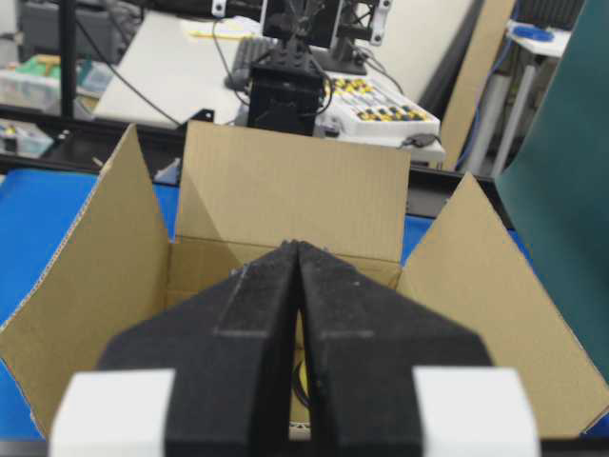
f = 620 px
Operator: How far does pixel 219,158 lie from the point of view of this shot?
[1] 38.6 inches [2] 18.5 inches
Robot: 2
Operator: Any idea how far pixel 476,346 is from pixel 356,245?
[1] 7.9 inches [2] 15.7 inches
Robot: 2
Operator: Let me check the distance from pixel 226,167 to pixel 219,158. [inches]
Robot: 0.3 inches.
